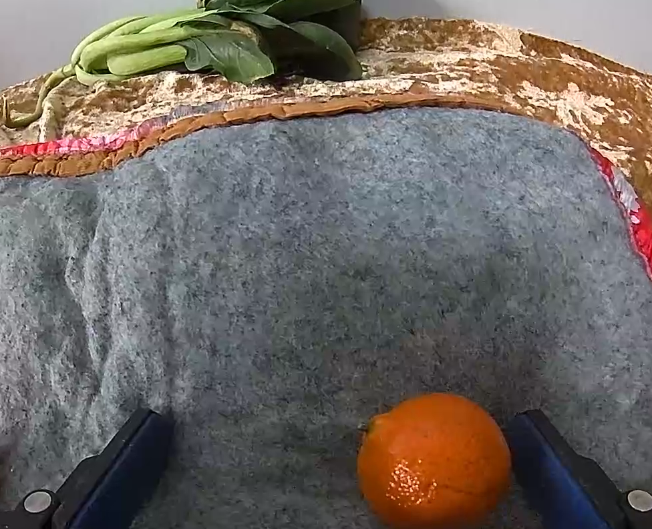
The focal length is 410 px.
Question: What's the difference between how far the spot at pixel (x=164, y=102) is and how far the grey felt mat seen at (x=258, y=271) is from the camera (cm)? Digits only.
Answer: 8.8

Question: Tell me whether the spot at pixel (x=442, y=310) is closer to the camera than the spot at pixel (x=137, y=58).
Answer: Yes.

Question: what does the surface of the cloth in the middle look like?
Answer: it looks fuzzy and felt-like, with mottled darker flecks and a few soft wrinkles on the left.

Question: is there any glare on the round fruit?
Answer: yes, there's a cluster of small bright highlights on the lower part of its shiny skin.

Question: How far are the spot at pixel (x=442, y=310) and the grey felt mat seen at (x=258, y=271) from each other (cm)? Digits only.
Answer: 5.4

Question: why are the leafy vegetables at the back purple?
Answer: they aren't purple, the leafy vegetables at the back are green.

